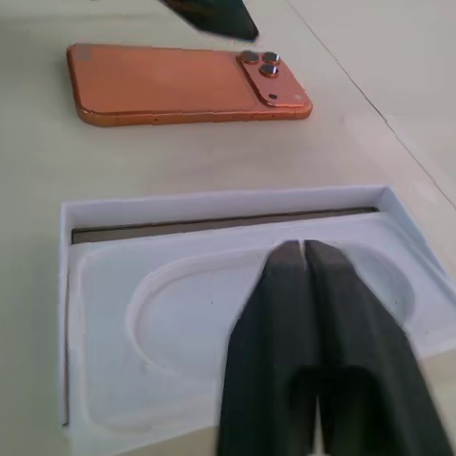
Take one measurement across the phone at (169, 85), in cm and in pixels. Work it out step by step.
Real span ~ 16.7 cm
Edge pixels: (72, 85), (299, 85)
Span in the image = 299 - 72 = 227 px
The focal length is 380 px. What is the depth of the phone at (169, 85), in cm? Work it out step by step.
Distance from the camera = focal length * real span / span in the image = 380 * 16.7 / 227 = 28.0 cm
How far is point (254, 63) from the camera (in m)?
0.297
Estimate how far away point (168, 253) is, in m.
0.175
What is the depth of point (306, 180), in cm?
25.2
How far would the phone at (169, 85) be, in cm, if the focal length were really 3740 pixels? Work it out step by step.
Distance from the camera = focal length * real span / span in the image = 3740 * 16.7 / 227 = 275.1 cm
